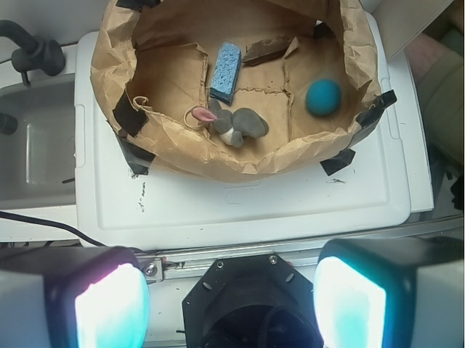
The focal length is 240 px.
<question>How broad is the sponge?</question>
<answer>2.9 cm, roughly.</answer>
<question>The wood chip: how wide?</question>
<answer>Maybe 2.6 cm.</answer>
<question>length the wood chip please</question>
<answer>It measures roughly 6.3 cm.</answer>
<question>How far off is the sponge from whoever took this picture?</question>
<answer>The depth is 28.5 cm.</answer>
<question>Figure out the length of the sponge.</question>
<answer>Probably 7.2 cm.</answer>
